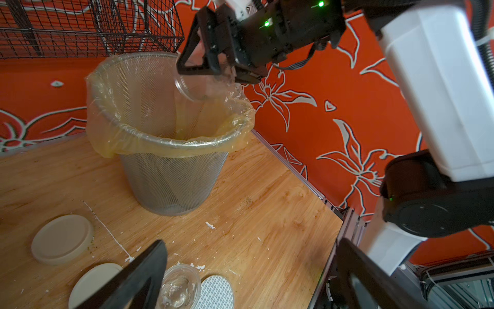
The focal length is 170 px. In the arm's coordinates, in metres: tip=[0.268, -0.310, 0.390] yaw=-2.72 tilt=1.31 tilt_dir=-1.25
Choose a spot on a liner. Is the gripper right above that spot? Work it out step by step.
Liner: at (112, 134)
Going straight down, the gripper lands: below the image
Gap right in the image ~ -0.159 m
Gap up in the image ~ 0.148 m
Image right, in the arm's axes = (cos(yaw), sin(yaw)) = (cos(-2.72), sin(-2.72)) = (-0.912, -0.409)
Image up, in the arm's axes = (-sin(yaw), cos(yaw)) = (0.409, -0.912)
Move = gap right * image right + gap up * image up = -0.159 * (-0.912, -0.409) + 0.148 * (0.409, -0.912) = (0.206, -0.070) m
Goal = tip + move = (0.268, -0.310) + (0.206, -0.070) = (0.474, -0.380) m
Distance to move = sqrt(0.206**2 + (-0.070)**2) = 0.218 m
Lined up (within 0.02 m)? 0.218 >= 0.02, so no
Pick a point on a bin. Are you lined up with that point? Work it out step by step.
Bin: at (170, 143)
Going straight down, the gripper lands: below the image
Gap right in the image ~ -0.084 m
Gap up in the image ~ 0.146 m
Image right, in the arm's axes = (cos(yaw), sin(yaw)) = (cos(-2.72), sin(-2.72)) = (-0.912, -0.409)
Image up, in the arm's axes = (-sin(yaw), cos(yaw)) = (0.409, -0.912)
Move = gap right * image right + gap up * image up = -0.084 * (-0.912, -0.409) + 0.146 * (0.409, -0.912) = (0.136, -0.099) m
Goal = tip + move = (0.268, -0.310) + (0.136, -0.099) = (0.404, -0.409) m
Distance to move = sqrt(0.136**2 + (-0.099)**2) = 0.168 m
Lined up (within 0.02 m)? 0.168 >= 0.02, so no
